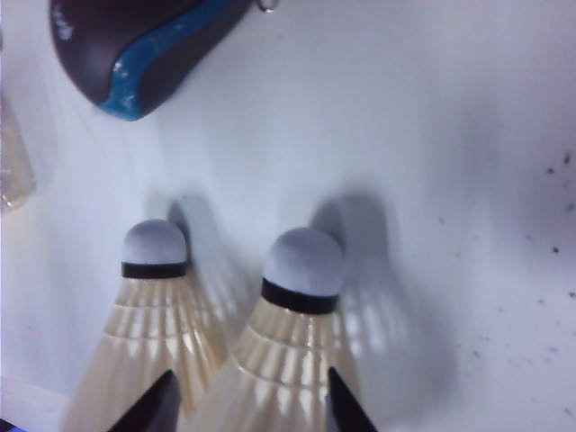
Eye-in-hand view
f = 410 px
### The blue-black mouse at <135, 45> is to the right of the end effector, true? Reply YES or NO.
NO

### Work out whether, in its camera frame, the gripper shifts up or down to point straight at the blue-black mouse at <135, 45>.
Up

### How far away from the viewer does the blue-black mouse at <135, 45> sit, in centimeters?
Around 13.5 centimetres

